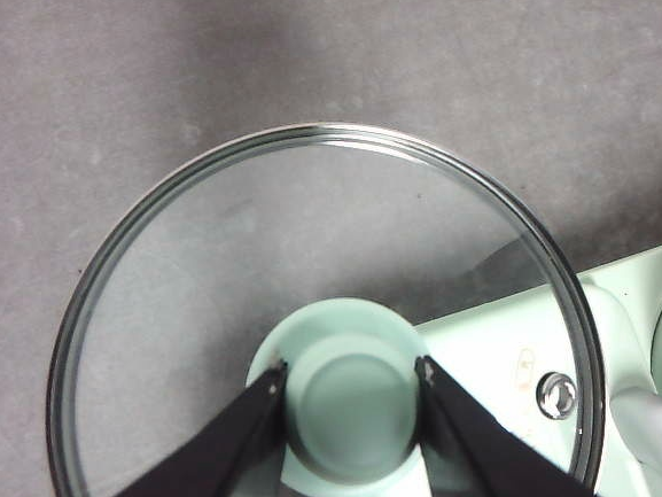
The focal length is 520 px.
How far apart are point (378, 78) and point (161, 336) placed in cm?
23.7

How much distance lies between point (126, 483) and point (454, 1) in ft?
1.341

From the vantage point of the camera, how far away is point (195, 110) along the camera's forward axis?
14.61 inches

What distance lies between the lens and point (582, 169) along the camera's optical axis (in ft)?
1.259

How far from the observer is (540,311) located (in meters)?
0.250

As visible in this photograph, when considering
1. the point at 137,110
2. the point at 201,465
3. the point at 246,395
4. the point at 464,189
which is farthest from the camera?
the point at 137,110

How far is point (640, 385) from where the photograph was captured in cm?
27.0

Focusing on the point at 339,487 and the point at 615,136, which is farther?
the point at 615,136

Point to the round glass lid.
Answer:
(322, 320)

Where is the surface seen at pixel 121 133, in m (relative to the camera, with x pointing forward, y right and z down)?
(0.365, -0.143, -0.079)

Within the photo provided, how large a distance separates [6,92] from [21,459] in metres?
0.240

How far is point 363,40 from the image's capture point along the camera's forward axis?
1.274 ft

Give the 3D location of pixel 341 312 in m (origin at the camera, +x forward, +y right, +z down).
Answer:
(0.120, 0.002, 0.015)

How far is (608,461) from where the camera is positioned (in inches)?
10.38

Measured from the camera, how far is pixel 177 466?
80 millimetres

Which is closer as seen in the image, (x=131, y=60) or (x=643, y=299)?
(x=643, y=299)

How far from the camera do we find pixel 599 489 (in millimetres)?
262
